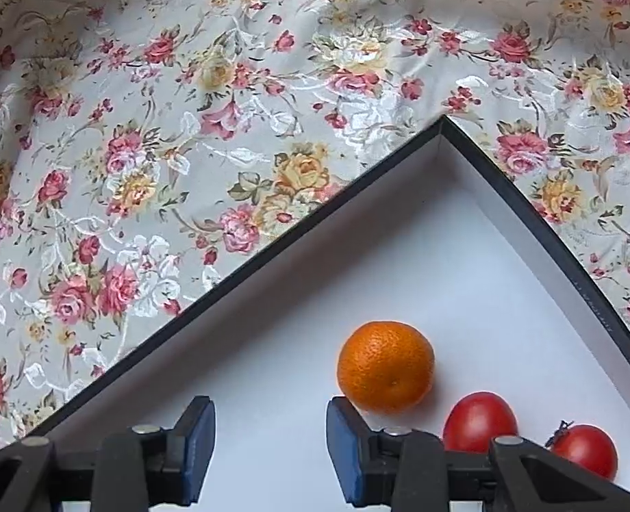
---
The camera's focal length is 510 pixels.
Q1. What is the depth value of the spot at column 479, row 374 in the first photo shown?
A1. Its depth is about 22 centimeters.

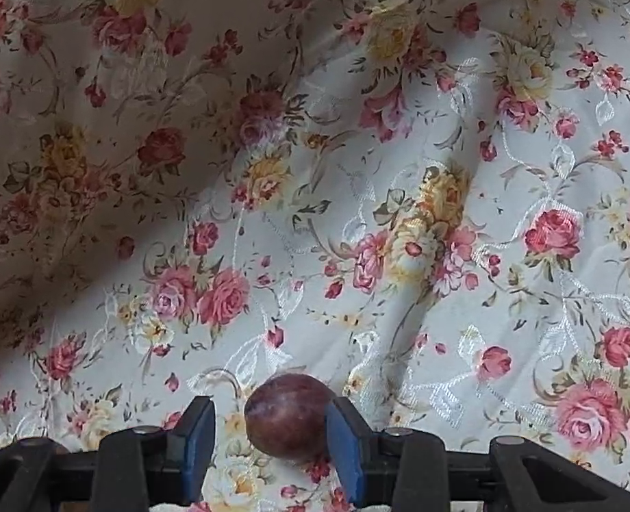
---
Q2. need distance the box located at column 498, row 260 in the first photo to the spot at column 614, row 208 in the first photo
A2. ~7 centimeters

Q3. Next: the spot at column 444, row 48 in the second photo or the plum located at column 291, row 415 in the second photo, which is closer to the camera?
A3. The plum located at column 291, row 415 in the second photo is the nearer one.

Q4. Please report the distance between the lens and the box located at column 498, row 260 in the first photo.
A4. It's 24 centimeters away.

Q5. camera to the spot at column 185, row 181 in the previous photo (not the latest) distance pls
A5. Close to 27 centimeters.

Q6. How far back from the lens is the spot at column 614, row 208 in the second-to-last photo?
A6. It's about 24 centimeters away.

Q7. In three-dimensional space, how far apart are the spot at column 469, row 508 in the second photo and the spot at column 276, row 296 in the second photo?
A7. I get 13 centimeters.

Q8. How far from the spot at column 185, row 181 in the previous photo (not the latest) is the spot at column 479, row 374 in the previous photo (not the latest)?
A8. approx 18 centimeters

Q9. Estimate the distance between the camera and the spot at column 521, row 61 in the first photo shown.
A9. The camera is 26 centimeters from the spot at column 521, row 61 in the first photo shown.

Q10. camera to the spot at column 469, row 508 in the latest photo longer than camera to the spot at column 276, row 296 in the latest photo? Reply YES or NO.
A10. NO.

